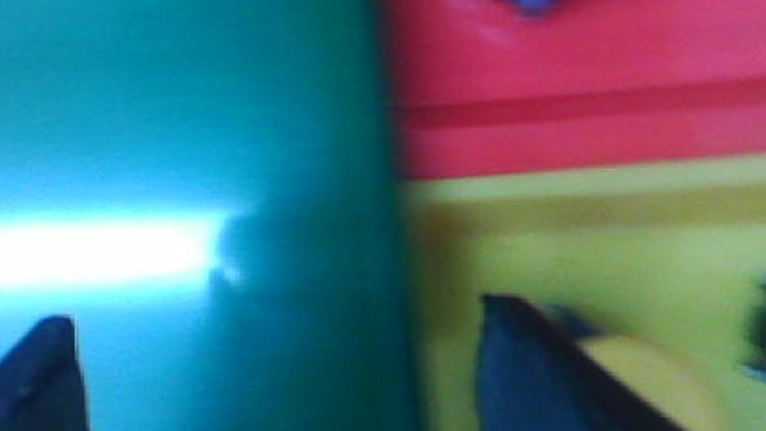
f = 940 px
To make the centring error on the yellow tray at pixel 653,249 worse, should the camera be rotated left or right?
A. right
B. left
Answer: B
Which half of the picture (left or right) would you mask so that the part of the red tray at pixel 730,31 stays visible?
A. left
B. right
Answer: A
